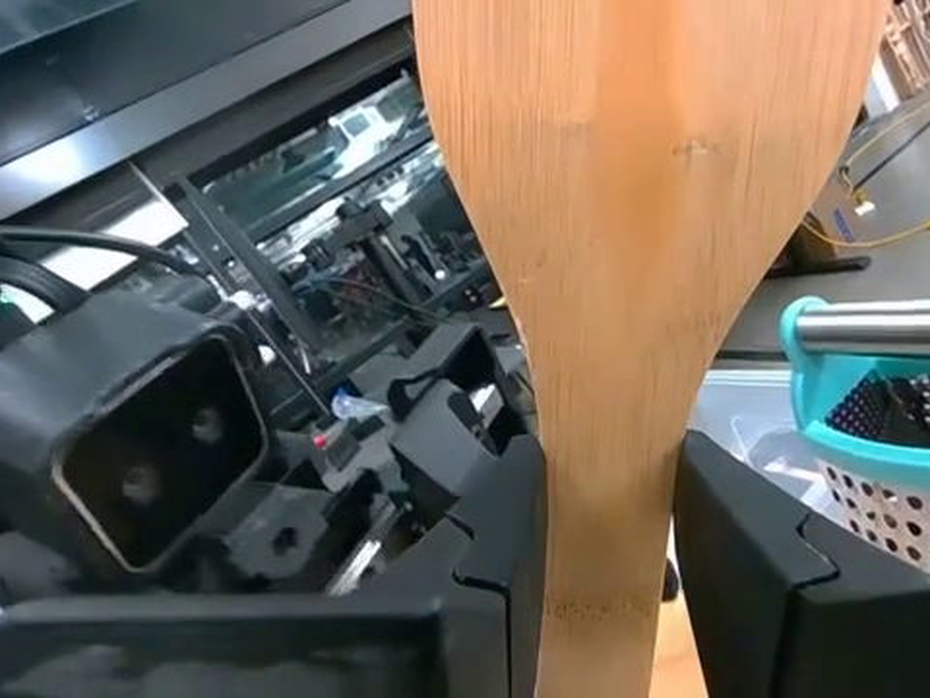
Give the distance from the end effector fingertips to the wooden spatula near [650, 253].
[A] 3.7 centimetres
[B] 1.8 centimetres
[A] 3.7 centimetres
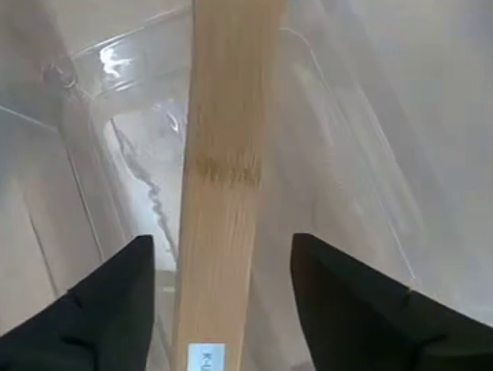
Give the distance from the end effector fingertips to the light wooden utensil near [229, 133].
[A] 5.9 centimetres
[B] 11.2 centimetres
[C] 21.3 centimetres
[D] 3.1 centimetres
[D] 3.1 centimetres
